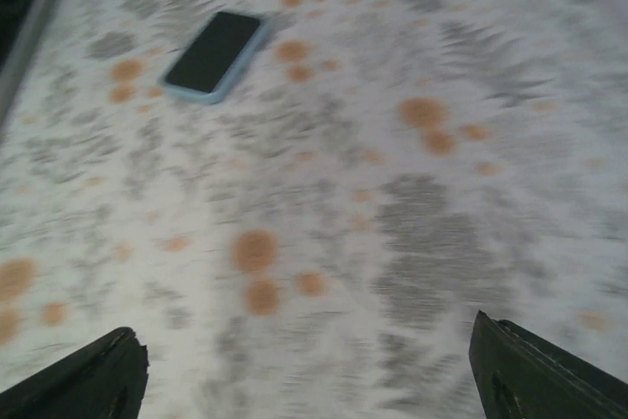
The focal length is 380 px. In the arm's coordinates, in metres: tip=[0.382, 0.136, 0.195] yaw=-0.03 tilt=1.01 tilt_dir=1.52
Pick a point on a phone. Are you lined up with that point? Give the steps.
Phone: at (215, 52)
Where the gripper would land if lowered straight down: (311, 410)
Offset right in the image: about -0.114 m
Offset up in the image: about 0.363 m
Image right, in the arm's axes = (cos(yaw), sin(yaw)) = (cos(-0.03), sin(-0.03)) = (1.000, -0.030)
Image up, in the arm's axes = (-sin(yaw), cos(yaw)) = (0.030, 1.000)
Move = offset right * image right + offset up * image up = -0.114 * (1.000, -0.030) + 0.363 * (0.030, 1.000) = (-0.103, 0.366) m
Goal = tip + move = (0.382, 0.136) + (-0.103, 0.366) = (0.279, 0.502) m
Distance to move = sqrt((-0.103)^2 + 0.366^2) = 0.380 m
Lined up (within 0.02 m)? 0.380 >= 0.02, so no
